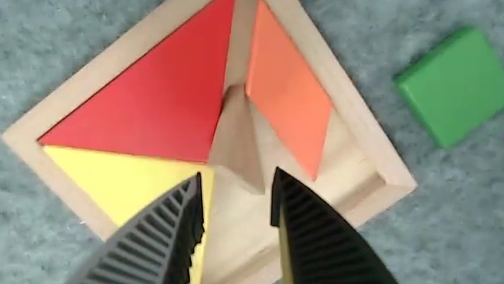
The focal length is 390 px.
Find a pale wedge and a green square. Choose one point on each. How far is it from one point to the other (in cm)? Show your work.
Pale wedge: at (235, 139), depth ≈ 14.1 cm
Green square: at (458, 82), depth ≈ 15.0 cm
Gap across the image ≈ 8.7 cm
Depth gap = 15.0 − 14.1 = 0.9 cm
Distance = √(gap across the image² + depth gap²) = √(8.7² + 0.9²) = 8.7 cm
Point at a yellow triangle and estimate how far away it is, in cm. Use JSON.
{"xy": [125, 181], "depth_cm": 15.6}
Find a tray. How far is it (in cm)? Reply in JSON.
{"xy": [343, 92], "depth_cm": 15.3}
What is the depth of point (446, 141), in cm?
15.7
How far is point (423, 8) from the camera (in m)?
0.151
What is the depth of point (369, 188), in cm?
16.8
